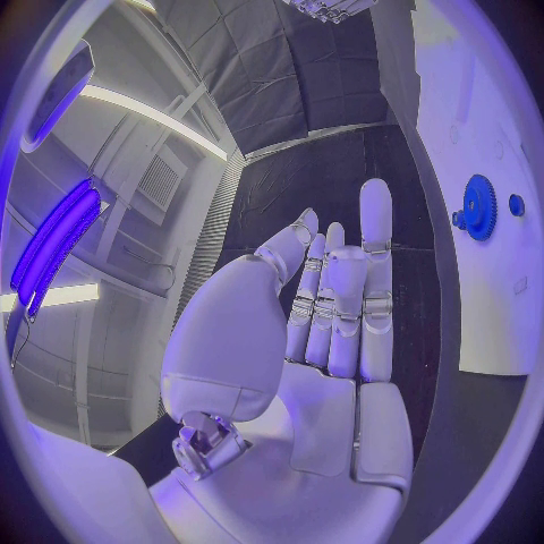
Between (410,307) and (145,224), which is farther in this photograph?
(145,224)

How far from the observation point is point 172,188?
1548 mm

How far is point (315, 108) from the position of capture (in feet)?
2.891

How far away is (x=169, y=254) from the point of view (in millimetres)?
1459

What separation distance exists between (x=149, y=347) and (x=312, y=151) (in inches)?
83.37

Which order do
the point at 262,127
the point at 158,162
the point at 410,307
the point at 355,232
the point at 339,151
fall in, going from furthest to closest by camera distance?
the point at 158,162
the point at 262,127
the point at 339,151
the point at 355,232
the point at 410,307

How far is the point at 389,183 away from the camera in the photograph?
66.7 cm

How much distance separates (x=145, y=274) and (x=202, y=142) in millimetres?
1348

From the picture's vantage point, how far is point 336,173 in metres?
0.850

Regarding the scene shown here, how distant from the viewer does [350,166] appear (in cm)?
81.3

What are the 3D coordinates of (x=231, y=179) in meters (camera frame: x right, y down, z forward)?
(-0.434, -0.767, 1.420)

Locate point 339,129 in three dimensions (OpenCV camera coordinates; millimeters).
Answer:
(516, -916, 953)

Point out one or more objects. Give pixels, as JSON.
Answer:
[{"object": "gear", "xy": [479, 206]}, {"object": "board", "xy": [499, 307]}]

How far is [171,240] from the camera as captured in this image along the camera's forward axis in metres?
1.517

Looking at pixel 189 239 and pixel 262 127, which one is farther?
pixel 189 239

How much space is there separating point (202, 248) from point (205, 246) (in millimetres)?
45

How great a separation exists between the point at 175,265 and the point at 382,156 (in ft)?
6.184

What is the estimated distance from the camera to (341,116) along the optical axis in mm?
876
